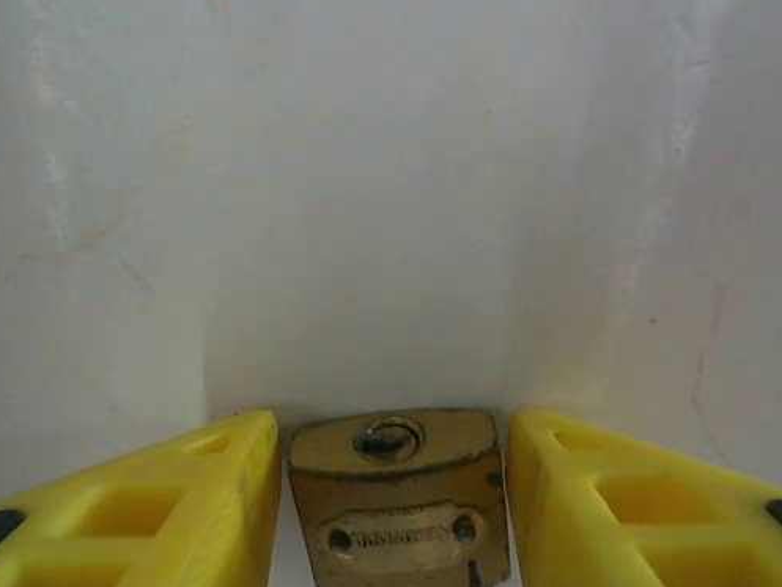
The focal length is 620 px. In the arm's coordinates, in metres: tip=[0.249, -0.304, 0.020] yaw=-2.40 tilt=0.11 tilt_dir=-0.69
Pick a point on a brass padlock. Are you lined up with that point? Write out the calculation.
Brass padlock: at (395, 505)
Where the gripper would land: (393, 443)
Error right in the image ≈ 0.000 m
Error up in the image ≈ 0.000 m
Image right, in the arm's axes = (cos(yaw), sin(yaw)) = (cos(-2.40), sin(-2.40)) = (-0.737, -0.675)
Image up, in the arm's axes = (-sin(yaw), cos(yaw)) = (0.675, -0.737)
Move = error right × image right + error up × image up = 0.000 × (-0.737, -0.675) + 0.000 × (0.675, -0.737) = (0.000, 0.000) m
Target = tip + move = (0.249, -0.304) + (0.000, 0.000) = (0.249, -0.304) m
Distance to move = √(0.000² + 0.000²) = 0.000 m
Lined up (within 0.02 m)? 0.000 < 0.02, so yes
